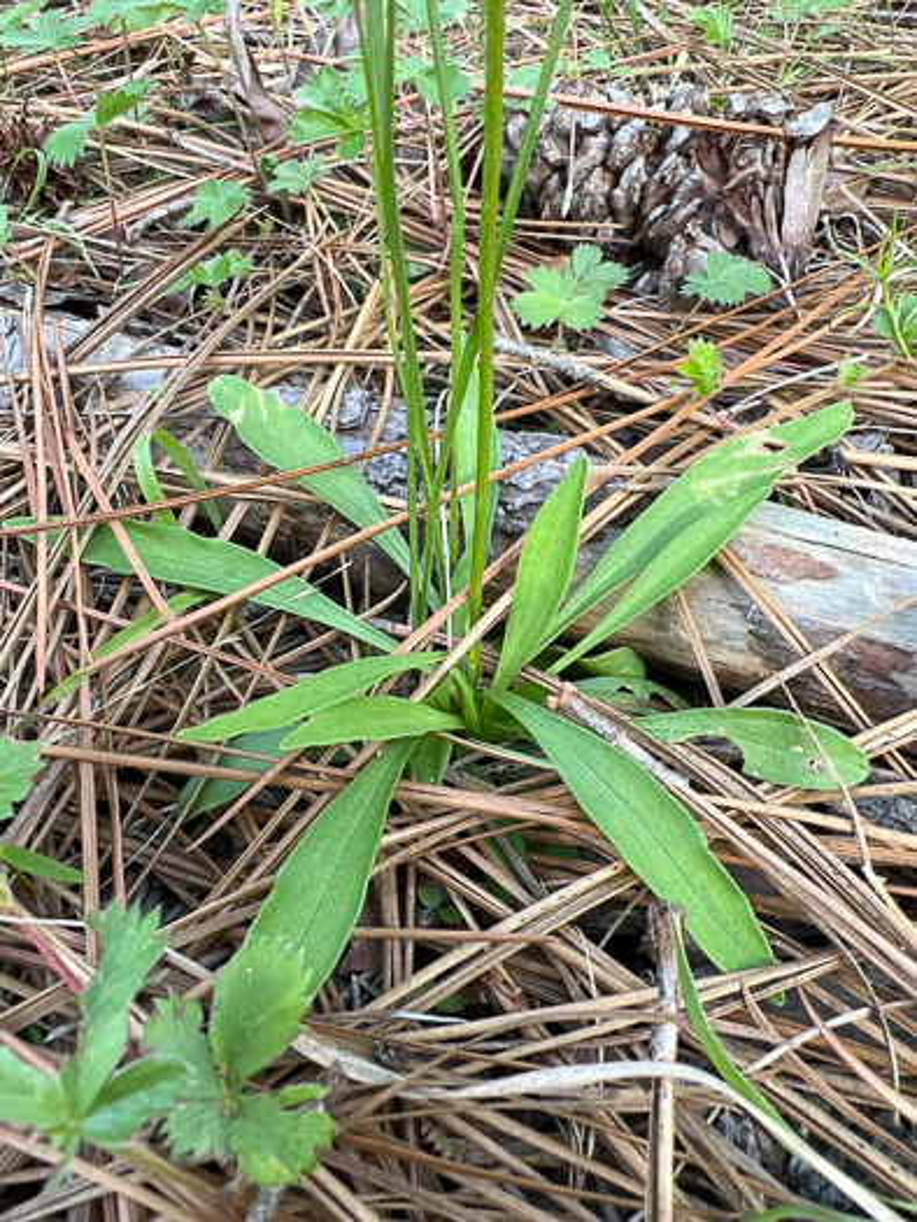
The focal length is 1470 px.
Give the depth of the pine cone at (x=683, y=180) relative to the camera. Measure in centimeters. Roughly is fine.
=> Estimated at 40cm.
How broad is the pine cone at (x=683, y=180) (centimeters)? Roughly is fine.
=> Looks like 6cm.
Actual length of the pine cone at (x=683, y=180), please. Measure in centimeters. Roughly is fine.
=> Around 9cm long.
What's the camera depth reading for the small green seedling at (x=569, y=292) (centimeters)? Roughly is fine.
=> Somewhere near 37cm.
